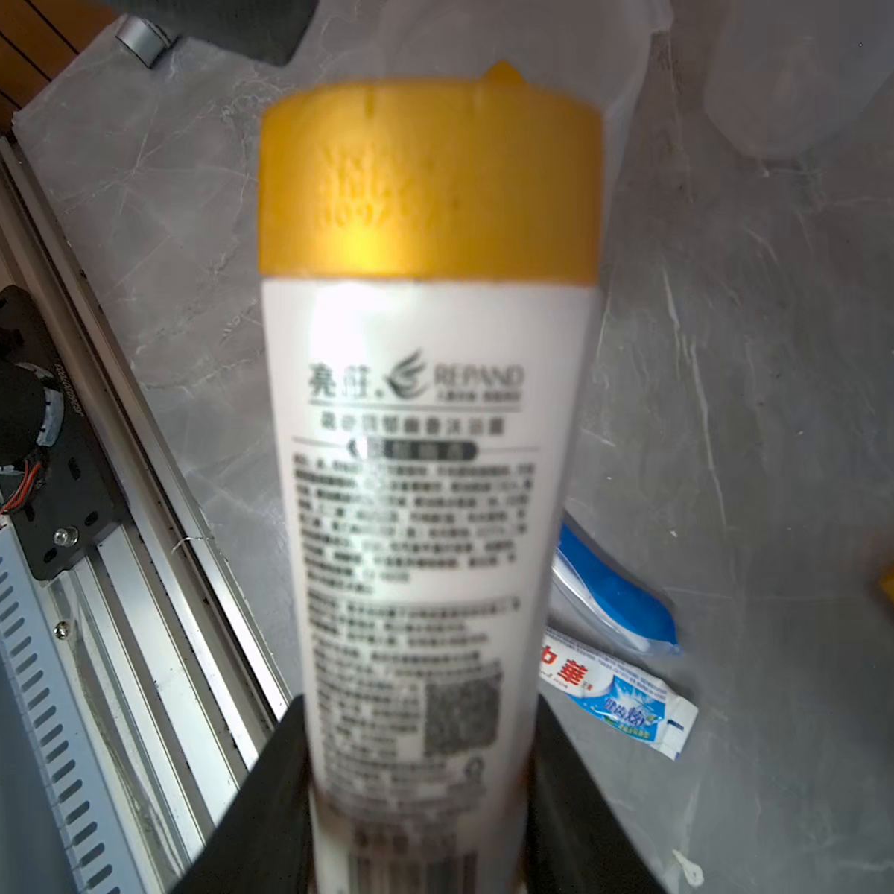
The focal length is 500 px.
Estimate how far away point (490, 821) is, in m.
0.067
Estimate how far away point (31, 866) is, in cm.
28.0
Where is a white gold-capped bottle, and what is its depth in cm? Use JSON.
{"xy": [426, 434], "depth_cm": 5.4}
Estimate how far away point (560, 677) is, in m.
0.222
